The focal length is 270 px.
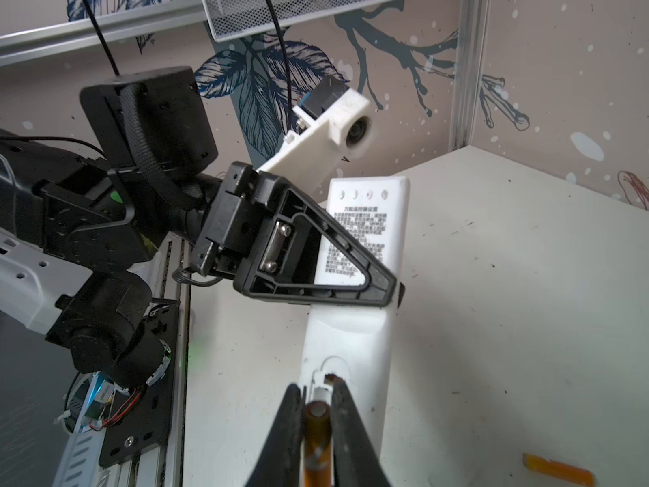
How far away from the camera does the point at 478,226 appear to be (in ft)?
1.530

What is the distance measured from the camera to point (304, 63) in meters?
0.537

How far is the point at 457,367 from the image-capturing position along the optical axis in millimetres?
307

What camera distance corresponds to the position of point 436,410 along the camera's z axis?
280 millimetres

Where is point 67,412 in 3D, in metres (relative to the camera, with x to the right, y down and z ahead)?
(-0.328, 0.201, 0.342)

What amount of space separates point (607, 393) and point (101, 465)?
1.670 ft

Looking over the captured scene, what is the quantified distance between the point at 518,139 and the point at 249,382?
2.295 ft

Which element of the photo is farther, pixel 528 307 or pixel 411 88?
pixel 411 88

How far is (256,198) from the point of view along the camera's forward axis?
0.156 m

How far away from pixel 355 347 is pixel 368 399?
0.075 feet

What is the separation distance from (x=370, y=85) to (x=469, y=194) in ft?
0.999

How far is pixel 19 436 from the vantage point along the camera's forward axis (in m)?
0.330

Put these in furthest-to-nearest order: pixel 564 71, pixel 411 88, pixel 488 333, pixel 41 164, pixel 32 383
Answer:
pixel 411 88
pixel 564 71
pixel 32 383
pixel 488 333
pixel 41 164

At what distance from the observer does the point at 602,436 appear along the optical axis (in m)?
0.244

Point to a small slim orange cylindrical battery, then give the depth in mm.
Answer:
[317,439], 87 mm

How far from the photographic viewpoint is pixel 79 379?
14.77 inches

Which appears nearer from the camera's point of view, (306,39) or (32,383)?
(32,383)

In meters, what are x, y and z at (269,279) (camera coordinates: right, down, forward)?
(-0.031, 0.019, 0.153)
